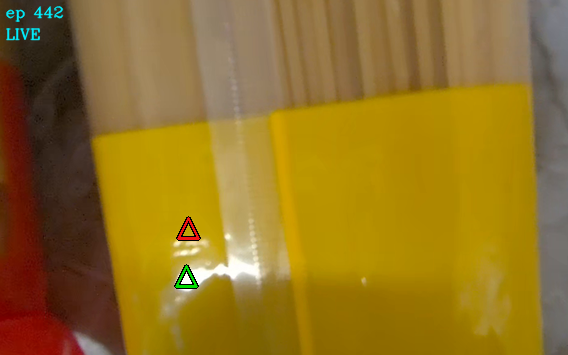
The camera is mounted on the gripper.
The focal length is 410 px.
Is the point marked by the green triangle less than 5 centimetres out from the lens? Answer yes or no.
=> No.
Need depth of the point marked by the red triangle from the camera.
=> Roughly 7.3 centimetres.
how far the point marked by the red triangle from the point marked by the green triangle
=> Roughly 0.8 centimetres.
